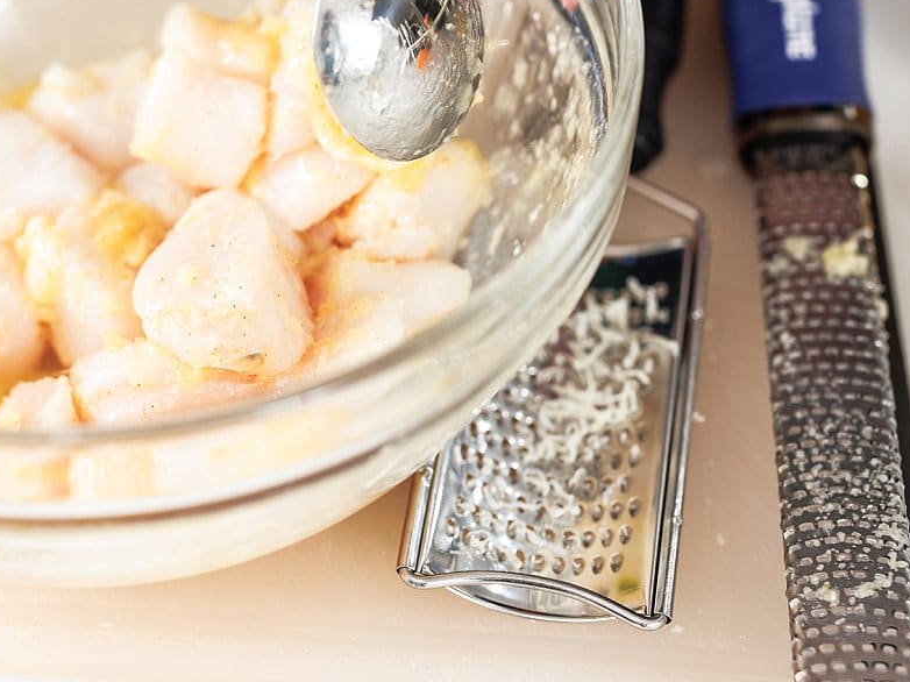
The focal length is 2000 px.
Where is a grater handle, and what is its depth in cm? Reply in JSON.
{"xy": [793, 2], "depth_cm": 56.8}
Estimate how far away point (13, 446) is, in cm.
38.6
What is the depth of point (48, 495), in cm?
40.1
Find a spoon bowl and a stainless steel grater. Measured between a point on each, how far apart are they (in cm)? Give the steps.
Spoon bowl: pixel (397, 36), depth ≈ 47.5 cm
Stainless steel grater: pixel (578, 452), depth ≈ 48.3 cm
Gap in the image plane ≈ 10.9 cm
Depth gap = 48.3 - 47.5 = 0.8 cm
Straight-line distance = √(gap in the image plane² + depth gap²) = √(10.9² + 0.8²) = 10.9 cm
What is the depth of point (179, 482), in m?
0.404
